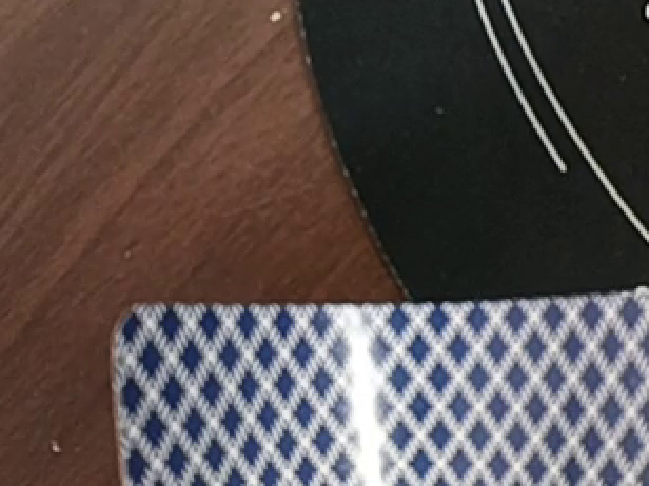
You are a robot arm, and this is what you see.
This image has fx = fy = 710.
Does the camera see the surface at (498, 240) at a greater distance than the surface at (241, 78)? No.
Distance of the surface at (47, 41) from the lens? 8.1 inches.
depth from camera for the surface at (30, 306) 7.3 inches.
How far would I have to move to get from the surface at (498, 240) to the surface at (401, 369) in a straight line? 3.9 inches.
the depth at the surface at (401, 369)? 2.5 inches.
